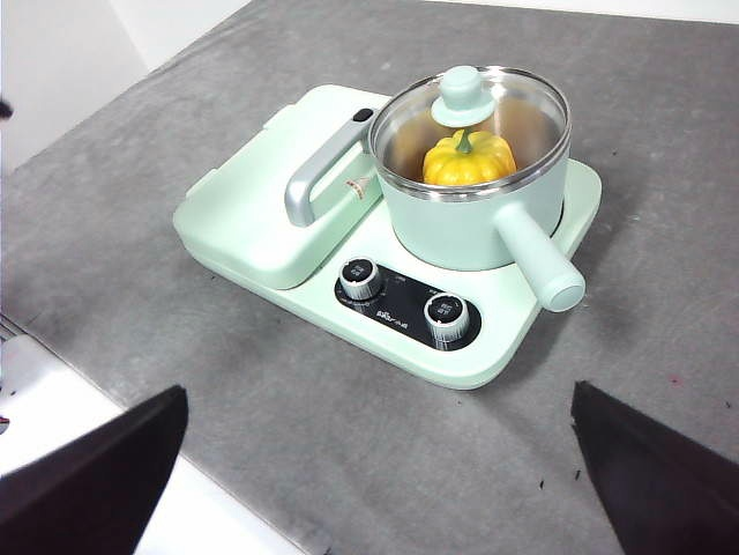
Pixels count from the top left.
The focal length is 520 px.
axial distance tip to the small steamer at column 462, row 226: 276mm.
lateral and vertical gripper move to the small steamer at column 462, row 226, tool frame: Right by 63mm; down by 35mm.
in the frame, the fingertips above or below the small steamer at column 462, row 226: Below.
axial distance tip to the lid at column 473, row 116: 296mm.
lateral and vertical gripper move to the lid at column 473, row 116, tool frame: Right by 70mm; up by 43mm.
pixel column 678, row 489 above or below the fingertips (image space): Below.
